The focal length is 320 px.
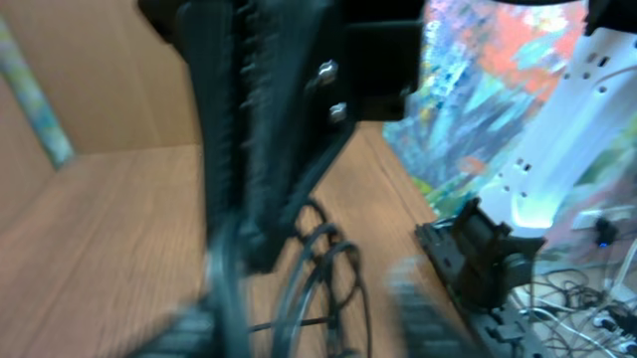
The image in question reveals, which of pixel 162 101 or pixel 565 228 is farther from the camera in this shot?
pixel 565 228

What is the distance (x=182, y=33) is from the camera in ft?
0.319

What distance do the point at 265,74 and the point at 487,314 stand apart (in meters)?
0.440

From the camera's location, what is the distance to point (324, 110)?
0.381 ft

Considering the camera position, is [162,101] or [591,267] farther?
[591,267]

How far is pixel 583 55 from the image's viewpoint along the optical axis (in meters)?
0.269

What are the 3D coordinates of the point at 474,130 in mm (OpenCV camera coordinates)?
(468, -148, 975)

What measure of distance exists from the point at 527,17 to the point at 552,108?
673 millimetres

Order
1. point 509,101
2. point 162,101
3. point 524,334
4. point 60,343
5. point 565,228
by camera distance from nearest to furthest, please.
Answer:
1. point 524,334
2. point 60,343
3. point 162,101
4. point 509,101
5. point 565,228

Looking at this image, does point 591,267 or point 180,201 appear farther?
point 591,267

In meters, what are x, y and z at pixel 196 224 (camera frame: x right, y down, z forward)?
(-0.228, 0.083, 0.598)

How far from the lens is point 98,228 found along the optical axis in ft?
1.943

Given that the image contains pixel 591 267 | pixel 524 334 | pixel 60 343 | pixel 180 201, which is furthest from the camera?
pixel 591 267

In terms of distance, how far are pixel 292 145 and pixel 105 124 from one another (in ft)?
2.801

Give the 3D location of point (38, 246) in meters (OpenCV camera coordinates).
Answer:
(-0.490, 0.116, 0.558)

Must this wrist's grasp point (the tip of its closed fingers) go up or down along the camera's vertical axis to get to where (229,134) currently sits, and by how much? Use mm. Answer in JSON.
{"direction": "up", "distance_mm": 46}

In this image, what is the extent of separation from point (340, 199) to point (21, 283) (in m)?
0.539

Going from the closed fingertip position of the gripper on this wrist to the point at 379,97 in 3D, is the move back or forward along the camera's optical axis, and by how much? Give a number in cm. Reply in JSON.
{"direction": "forward", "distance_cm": 3.8}

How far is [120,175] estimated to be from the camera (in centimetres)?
73.0

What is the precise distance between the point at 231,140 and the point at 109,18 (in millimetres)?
752

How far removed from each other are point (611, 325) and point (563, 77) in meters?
1.519

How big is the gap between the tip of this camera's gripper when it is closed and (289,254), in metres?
0.454

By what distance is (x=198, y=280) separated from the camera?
0.494 metres

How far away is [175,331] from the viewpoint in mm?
77

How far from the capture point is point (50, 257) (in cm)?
53.8

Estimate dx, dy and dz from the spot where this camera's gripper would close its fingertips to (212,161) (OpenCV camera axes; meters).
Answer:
(-0.029, -0.039, -0.005)

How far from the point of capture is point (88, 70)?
2.292 feet
